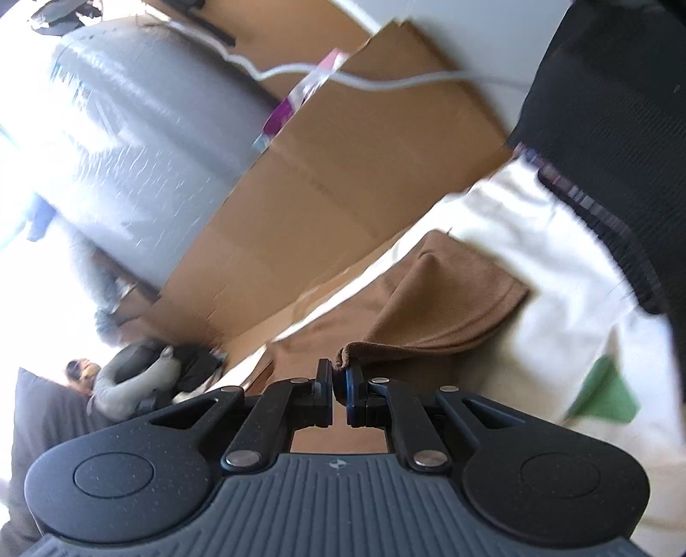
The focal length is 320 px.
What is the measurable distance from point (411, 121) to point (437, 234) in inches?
5.43

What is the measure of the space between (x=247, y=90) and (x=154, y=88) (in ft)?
0.77

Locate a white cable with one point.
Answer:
(386, 85)

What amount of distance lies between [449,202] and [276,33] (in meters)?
0.49

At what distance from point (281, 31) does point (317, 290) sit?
511mm

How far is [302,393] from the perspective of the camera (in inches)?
3.69

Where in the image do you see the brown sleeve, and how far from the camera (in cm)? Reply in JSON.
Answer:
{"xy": [450, 300], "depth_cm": 23.1}

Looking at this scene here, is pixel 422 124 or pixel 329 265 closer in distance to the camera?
pixel 422 124

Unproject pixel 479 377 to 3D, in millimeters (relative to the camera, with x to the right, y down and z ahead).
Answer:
(97, 60, 202)

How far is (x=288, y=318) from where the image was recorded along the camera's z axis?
0.57m

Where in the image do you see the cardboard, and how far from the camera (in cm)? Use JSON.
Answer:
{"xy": [343, 180], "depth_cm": 38.9}

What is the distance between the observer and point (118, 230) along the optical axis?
1.883 feet

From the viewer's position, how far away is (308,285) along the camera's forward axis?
1.803 ft

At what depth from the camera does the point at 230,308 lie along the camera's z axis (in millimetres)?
664

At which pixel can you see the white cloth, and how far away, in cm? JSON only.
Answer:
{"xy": [536, 240], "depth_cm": 22.3}

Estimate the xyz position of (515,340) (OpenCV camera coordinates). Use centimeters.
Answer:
(12.1, 3.4, 19.6)

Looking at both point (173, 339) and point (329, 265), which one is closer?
point (329, 265)

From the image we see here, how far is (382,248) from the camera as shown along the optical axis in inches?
17.33

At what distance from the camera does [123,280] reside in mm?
676

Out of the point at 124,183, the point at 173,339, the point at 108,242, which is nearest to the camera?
the point at 124,183

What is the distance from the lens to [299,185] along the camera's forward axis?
40.8 cm
